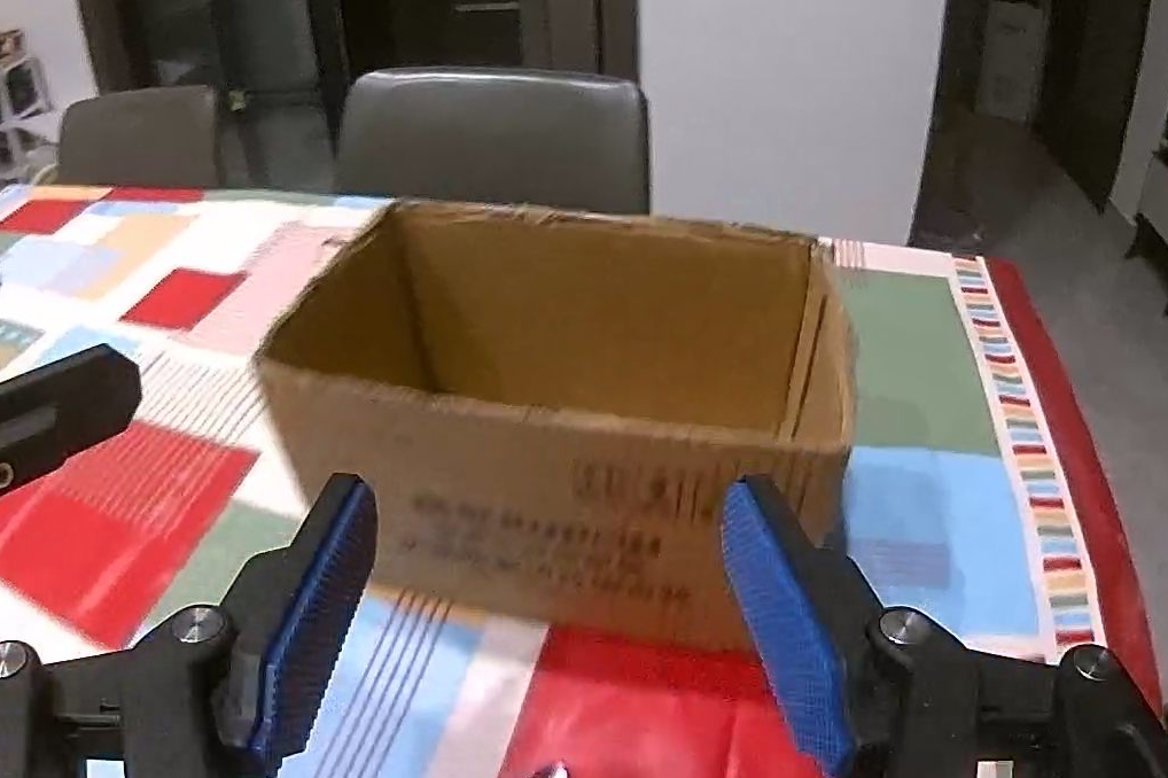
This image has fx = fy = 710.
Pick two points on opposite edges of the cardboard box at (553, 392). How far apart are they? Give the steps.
Real size ≈ 19.8 cm
Edges: (529, 614), (574, 215)
Size in pixels = sqrt((574 - 529)^2 + (614 - 215)^2) = 402 px
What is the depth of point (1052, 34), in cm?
252.8
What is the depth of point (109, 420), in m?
0.12
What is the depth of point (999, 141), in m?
2.67
